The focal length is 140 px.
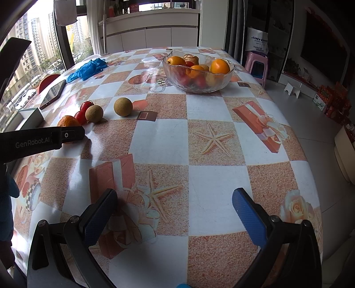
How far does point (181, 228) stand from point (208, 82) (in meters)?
0.19

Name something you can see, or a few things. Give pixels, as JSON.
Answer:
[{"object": "floor", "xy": [310, 124]}]

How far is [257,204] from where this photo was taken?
0.08 meters

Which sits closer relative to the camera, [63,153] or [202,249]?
[202,249]

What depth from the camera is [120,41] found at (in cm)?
110.5

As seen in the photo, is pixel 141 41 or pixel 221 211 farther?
pixel 141 41

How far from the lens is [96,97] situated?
0.22 metres

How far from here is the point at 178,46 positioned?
46.4cm

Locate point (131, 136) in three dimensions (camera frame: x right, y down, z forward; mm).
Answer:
(-50, -18, 154)

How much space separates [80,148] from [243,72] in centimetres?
38.5

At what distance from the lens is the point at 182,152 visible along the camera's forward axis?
0.14 meters

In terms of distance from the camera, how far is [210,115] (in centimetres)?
17.6

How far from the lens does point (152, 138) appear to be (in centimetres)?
15.2

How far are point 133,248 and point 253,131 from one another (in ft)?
0.61

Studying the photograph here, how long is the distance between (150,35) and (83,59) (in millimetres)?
860

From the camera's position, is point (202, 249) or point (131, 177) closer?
point (202, 249)

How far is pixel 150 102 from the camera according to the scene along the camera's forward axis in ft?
0.63

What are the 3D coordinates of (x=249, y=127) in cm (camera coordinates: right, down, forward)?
(10.2, -3.3, 16.2)
